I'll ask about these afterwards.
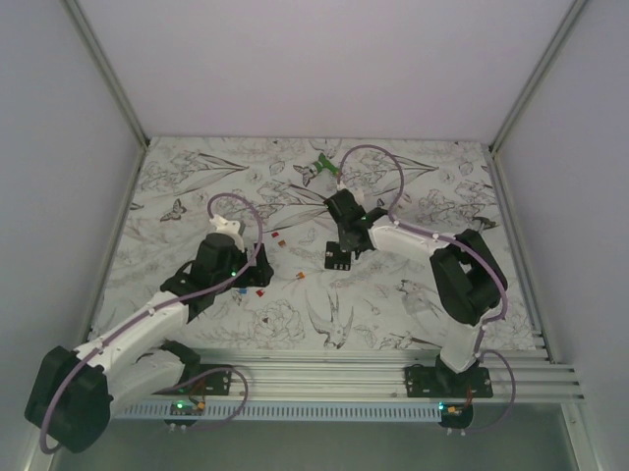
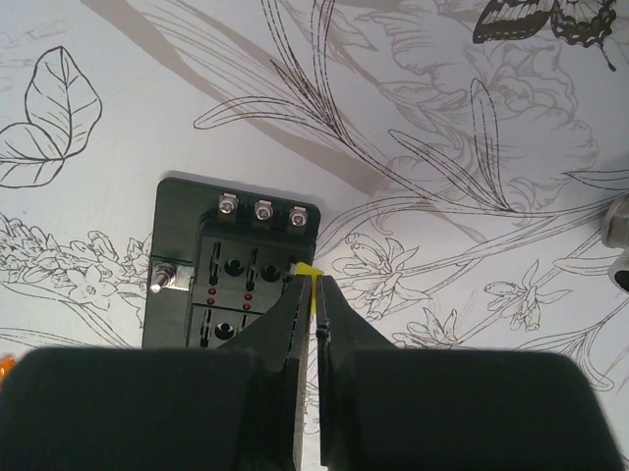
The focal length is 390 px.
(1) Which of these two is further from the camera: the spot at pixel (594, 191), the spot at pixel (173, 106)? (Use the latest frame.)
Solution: the spot at pixel (594, 191)
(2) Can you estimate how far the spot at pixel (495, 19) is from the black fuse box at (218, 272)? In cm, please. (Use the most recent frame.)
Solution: 15.5 centimetres
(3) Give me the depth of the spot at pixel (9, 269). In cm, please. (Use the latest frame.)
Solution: 17.1 centimetres
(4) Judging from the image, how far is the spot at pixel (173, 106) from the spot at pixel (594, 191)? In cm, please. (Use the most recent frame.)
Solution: 19.6 centimetres
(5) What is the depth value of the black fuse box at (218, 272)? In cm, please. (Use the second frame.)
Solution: 15.9 centimetres
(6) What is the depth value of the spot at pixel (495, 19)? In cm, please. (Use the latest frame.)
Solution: 15.8 centimetres
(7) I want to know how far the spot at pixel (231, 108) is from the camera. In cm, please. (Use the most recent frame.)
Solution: 16.0 centimetres
